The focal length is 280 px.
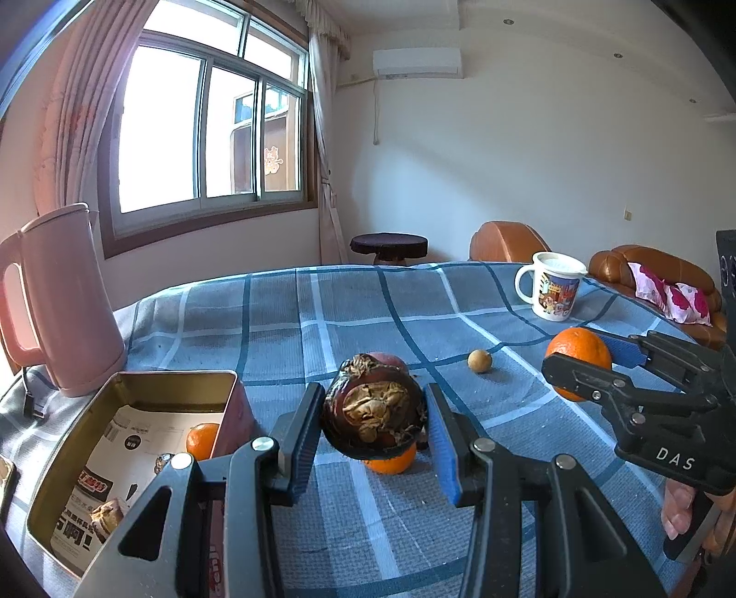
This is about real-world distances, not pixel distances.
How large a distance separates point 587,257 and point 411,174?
188.4 cm

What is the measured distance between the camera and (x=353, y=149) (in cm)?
231.2

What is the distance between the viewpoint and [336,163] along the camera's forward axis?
240.3cm

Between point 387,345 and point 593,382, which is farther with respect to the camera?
point 387,345

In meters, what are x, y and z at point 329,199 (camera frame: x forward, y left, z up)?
(2.295, 0.362, 1.023)

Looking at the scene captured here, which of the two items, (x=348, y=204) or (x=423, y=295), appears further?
(x=348, y=204)

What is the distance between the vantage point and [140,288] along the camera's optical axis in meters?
0.875

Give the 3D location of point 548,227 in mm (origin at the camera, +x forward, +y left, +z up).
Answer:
(2132, -1630, 827)

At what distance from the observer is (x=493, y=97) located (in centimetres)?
176.6

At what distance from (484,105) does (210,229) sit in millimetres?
2383

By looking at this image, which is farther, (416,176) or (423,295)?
(416,176)

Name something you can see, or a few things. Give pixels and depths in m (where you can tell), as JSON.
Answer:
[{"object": "dark brown mangosteen", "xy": [374, 416], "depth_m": 0.097}, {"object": "pink kettle", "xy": [60, 299]}, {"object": "dark stool", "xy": [389, 244], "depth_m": 2.064}, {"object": "open gold tin", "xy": [117, 442]}, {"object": "small tan longan", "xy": [480, 360], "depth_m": 0.281}]

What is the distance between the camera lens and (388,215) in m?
2.512

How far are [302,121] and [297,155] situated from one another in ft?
1.037

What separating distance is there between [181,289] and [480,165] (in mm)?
2487

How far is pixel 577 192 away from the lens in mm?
1908

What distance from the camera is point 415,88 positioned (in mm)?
1915

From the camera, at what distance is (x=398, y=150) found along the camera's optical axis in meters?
2.232
